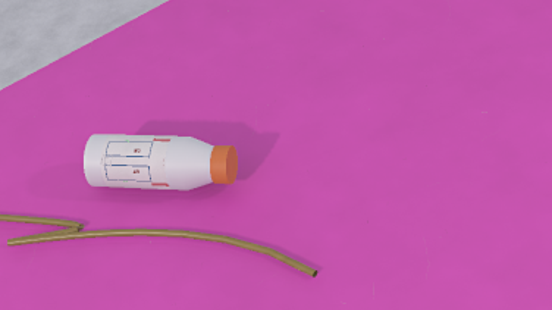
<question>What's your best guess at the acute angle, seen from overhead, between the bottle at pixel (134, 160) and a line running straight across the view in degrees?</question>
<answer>13</answer>
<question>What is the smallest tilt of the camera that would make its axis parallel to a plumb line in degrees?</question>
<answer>49</answer>
